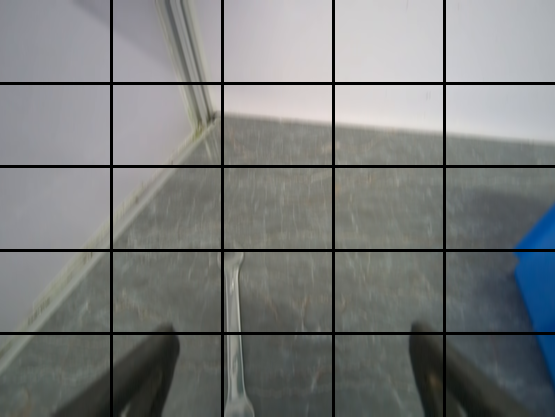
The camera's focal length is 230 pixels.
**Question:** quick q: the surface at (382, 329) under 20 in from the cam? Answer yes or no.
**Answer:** Yes.

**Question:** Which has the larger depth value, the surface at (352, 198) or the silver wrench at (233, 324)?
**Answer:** The surface at (352, 198).

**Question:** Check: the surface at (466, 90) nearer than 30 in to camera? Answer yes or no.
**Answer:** Yes.

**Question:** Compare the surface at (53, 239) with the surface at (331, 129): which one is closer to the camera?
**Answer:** The surface at (53, 239).

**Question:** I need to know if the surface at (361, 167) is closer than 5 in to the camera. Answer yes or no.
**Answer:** No.

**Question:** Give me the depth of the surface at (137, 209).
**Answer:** 11.2 in.

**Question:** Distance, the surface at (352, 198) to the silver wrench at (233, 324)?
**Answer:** 7.1 in.

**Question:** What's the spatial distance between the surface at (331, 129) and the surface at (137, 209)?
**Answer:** 11.8 in.

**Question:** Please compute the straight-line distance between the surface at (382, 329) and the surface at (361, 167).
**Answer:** 7.7 in.

